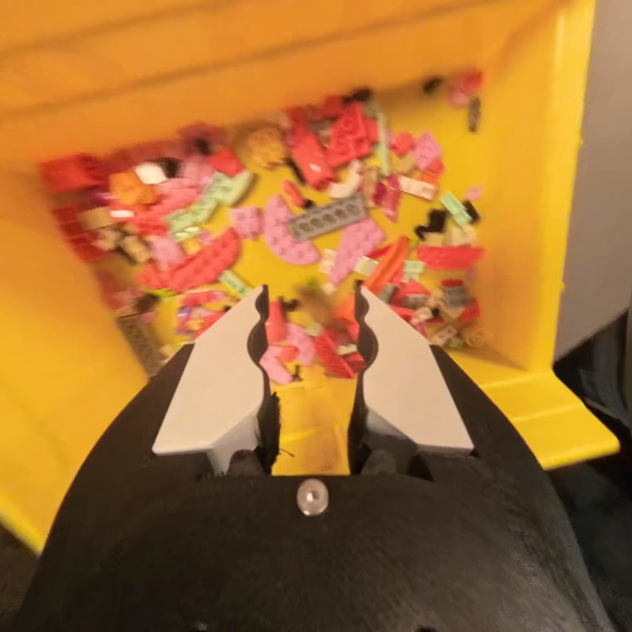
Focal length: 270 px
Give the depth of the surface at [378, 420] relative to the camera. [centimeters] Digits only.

6.9

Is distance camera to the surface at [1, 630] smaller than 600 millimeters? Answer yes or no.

no

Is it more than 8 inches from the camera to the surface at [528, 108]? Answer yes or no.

no

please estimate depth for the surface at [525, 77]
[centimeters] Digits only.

13.2

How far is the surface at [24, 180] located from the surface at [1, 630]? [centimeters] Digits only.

244.4

